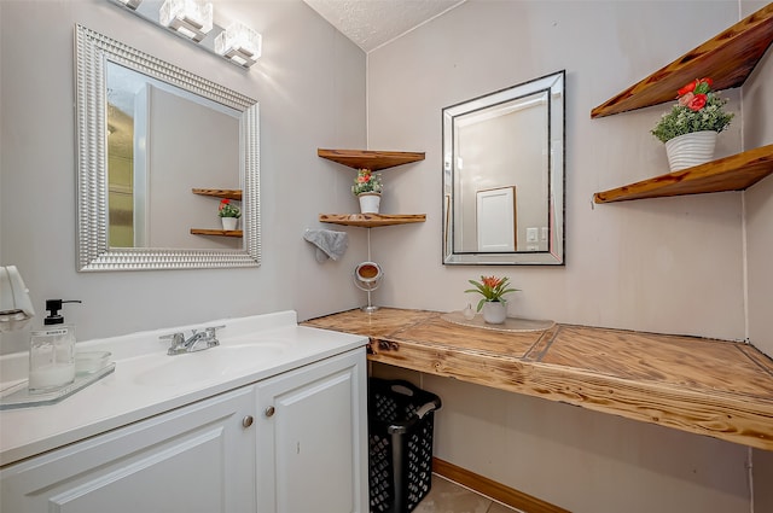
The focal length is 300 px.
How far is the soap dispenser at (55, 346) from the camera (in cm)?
79.9
